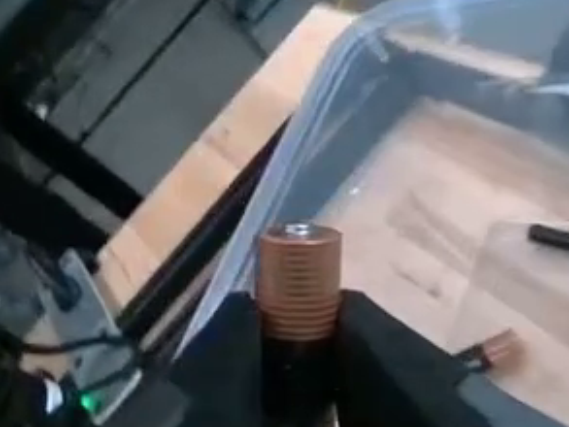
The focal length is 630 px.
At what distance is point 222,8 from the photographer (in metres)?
2.687

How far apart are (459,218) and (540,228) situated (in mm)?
50

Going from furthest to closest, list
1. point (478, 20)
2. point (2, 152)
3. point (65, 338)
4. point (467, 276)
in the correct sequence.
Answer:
1. point (2, 152)
2. point (65, 338)
3. point (467, 276)
4. point (478, 20)

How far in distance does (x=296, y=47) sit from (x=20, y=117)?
2.912 ft

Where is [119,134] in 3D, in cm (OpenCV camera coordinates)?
(-69.1, -32.8, 260.4)

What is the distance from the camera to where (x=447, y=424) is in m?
0.064

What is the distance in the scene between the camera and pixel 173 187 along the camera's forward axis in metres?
0.580

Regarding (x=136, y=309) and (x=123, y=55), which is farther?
(x=123, y=55)

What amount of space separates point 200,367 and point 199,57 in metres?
2.610

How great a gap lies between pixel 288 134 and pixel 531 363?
169 mm

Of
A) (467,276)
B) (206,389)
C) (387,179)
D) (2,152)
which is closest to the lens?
(206,389)

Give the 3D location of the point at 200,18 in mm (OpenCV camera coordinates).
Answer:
(-369, -856, 2758)

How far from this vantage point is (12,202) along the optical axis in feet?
2.775

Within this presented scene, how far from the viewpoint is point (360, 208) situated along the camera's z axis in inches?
17.23

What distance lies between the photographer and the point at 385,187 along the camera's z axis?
0.434m

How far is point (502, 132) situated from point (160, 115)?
2215mm

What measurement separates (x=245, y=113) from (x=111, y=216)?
103.5cm

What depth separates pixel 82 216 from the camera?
0.932 metres

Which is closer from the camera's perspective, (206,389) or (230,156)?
(206,389)

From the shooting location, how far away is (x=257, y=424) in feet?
0.254

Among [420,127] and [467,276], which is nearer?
[467,276]

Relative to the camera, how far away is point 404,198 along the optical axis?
419 millimetres

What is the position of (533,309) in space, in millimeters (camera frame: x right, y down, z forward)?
(127, 49, 334)
